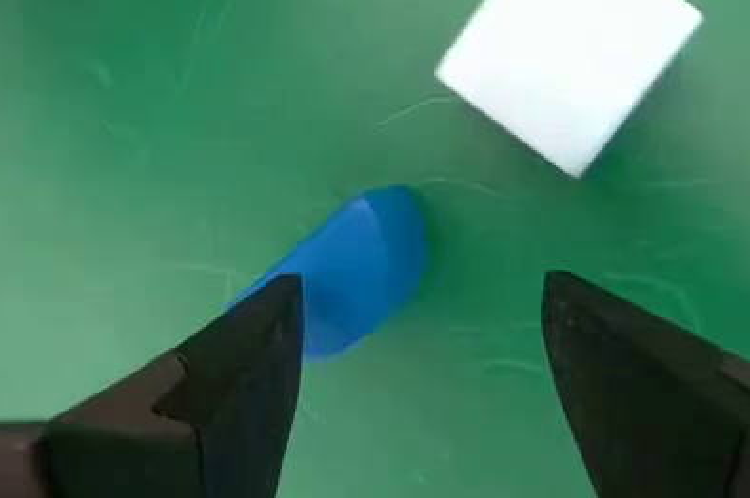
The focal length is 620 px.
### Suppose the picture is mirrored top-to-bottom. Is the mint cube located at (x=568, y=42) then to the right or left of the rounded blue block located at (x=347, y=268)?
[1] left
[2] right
2

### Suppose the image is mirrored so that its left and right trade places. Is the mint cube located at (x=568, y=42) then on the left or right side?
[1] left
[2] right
1

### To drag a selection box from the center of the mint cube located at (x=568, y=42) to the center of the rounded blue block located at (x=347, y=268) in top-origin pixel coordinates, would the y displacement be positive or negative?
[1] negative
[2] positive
2

